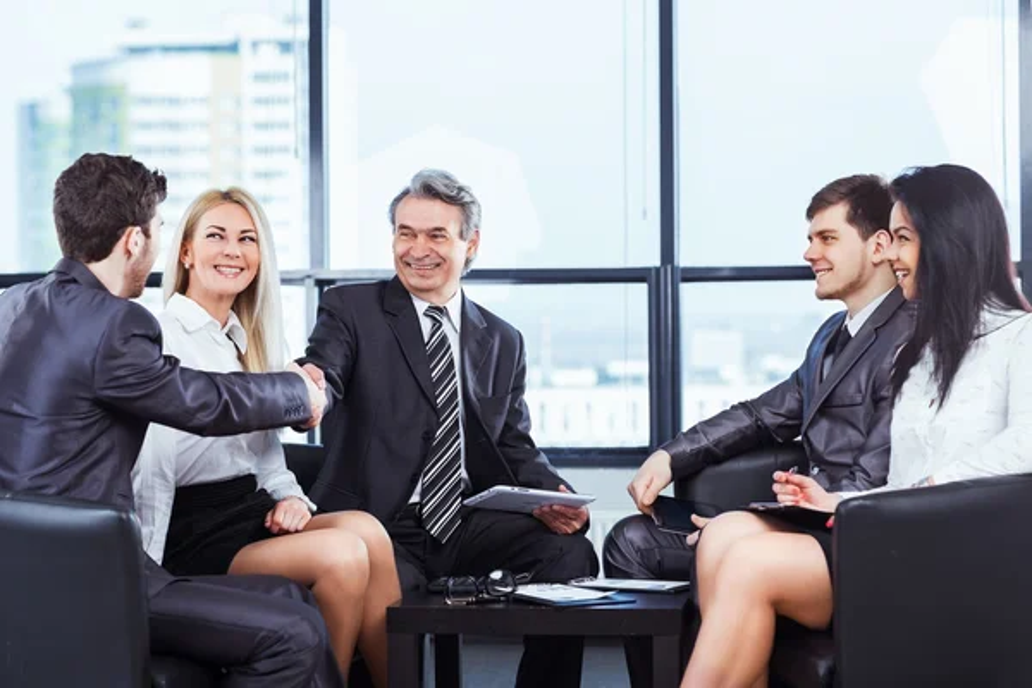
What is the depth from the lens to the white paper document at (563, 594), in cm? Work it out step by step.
Opposite edges: (513, 594), (612, 594)
Real span parallel to the image plane ≈ 21.2 cm
Span in pixels = 612 - 513 = 99 px
Focal length ≈ 1370 px
Depth = focal length · real span / span in pixels = 1370 · 21.2 / 99 = 293.4 cm
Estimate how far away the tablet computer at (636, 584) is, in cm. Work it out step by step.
Opposite edges: (570, 583), (689, 587)
Real span parallel to the image plane ≈ 26.9 cm
Span in pixels = √((689 - 570)² + (587 - 583)²) = 119 px
Depth = focal length · real span / span in pixels = 1370 · 26.9 / 119 = 309.7 cm
